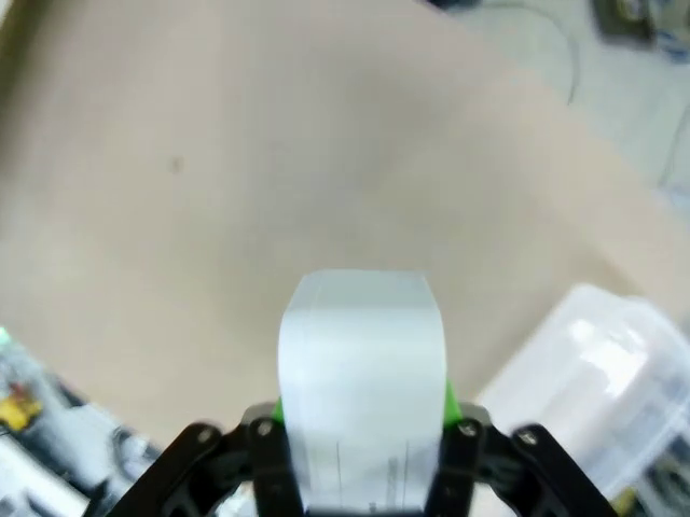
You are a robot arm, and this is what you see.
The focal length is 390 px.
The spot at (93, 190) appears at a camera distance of 35.0 centimeters.
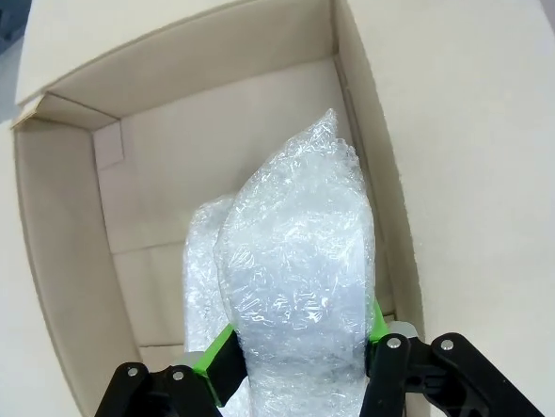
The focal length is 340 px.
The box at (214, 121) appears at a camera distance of 27.7 centimeters.
